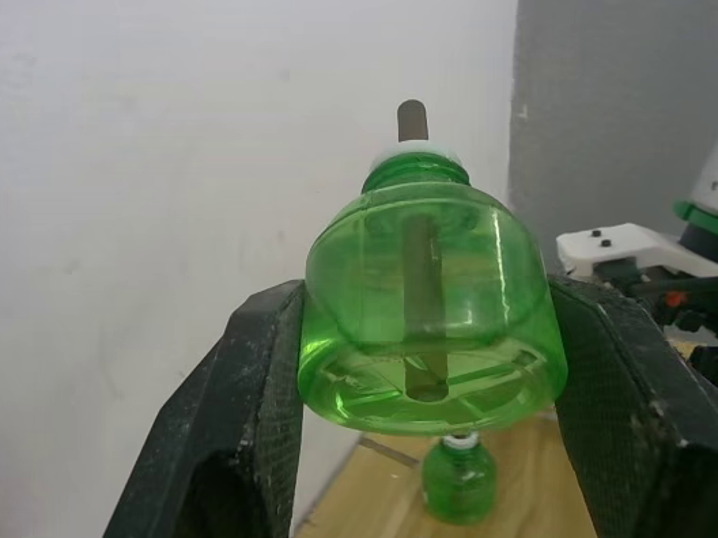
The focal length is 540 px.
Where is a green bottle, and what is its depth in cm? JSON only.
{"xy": [430, 329], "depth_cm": 7.5}
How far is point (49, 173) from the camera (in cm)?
18.8
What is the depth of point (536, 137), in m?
0.673
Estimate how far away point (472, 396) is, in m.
0.085
